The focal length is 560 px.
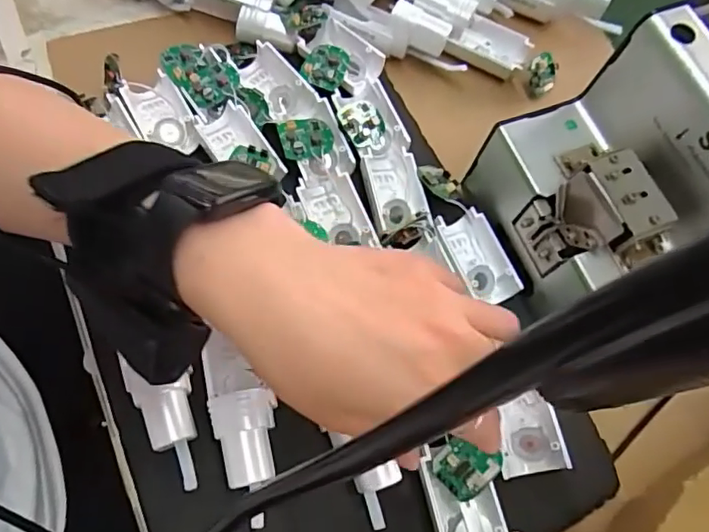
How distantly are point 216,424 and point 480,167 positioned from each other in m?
0.217

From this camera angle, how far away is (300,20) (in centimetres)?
38.3

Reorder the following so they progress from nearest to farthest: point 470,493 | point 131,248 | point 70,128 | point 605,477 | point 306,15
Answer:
1. point 131,248
2. point 70,128
3. point 470,493
4. point 605,477
5. point 306,15

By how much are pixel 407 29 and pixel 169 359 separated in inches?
11.26

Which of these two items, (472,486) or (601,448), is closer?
(472,486)

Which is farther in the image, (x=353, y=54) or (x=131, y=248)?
(x=353, y=54)

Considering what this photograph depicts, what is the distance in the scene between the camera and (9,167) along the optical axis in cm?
23.0

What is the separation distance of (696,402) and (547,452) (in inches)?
4.40

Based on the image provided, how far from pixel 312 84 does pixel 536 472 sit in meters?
0.272

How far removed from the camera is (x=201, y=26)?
0.412 metres

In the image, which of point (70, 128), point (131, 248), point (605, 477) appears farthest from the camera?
point (605, 477)

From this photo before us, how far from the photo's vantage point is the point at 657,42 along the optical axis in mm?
274

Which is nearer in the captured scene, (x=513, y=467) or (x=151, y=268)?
(x=151, y=268)

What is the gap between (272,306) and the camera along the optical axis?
19.4 cm

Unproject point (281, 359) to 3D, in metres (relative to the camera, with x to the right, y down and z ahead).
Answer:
(-0.027, 0.033, 0.202)

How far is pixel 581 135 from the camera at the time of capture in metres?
0.321

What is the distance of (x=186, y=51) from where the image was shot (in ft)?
1.199

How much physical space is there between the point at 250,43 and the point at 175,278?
265 millimetres

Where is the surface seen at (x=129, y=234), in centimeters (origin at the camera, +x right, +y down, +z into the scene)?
(-8.3, -1.2, 20.2)

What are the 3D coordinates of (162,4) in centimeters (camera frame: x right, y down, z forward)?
(-14.4, -19.5, 40.4)

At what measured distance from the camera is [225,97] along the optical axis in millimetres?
349

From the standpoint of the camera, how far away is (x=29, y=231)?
0.248 meters

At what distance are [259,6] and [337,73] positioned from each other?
0.083 metres
